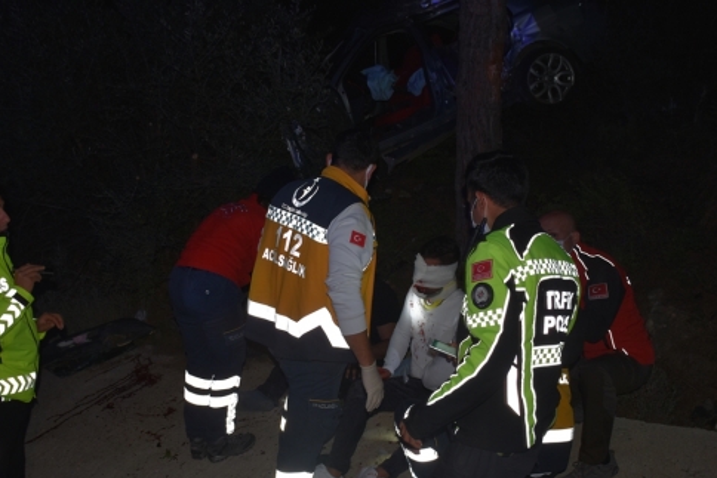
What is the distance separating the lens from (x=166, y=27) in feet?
23.9

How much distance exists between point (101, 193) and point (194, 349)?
12.3ft

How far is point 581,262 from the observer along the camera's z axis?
408cm

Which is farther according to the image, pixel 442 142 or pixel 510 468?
pixel 442 142

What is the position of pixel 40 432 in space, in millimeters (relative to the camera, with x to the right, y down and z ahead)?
(-2435, 1487, 5453)

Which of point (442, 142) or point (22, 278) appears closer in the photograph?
point (22, 278)

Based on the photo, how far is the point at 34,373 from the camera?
3.73m

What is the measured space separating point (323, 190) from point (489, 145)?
315 centimetres

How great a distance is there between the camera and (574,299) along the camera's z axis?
287 centimetres

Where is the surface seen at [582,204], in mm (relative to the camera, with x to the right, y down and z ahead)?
(2137, -323, 6914)

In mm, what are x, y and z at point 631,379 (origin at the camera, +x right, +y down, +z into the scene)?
(1578, 813, 4166)

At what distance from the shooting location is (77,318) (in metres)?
7.60

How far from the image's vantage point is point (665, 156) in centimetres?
723

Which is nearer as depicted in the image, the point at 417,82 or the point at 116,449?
the point at 116,449

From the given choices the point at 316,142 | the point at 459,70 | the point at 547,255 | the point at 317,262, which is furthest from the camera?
the point at 316,142

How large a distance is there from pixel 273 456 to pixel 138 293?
344cm

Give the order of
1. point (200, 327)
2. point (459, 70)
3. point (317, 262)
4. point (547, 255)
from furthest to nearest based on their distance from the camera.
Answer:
point (459, 70)
point (200, 327)
point (317, 262)
point (547, 255)

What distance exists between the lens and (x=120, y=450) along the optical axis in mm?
5104

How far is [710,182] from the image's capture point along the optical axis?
6737mm

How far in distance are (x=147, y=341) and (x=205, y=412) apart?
2471 mm

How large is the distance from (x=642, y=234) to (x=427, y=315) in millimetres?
3116

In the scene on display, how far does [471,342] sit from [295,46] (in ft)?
18.0

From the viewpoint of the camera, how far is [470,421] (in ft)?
9.24
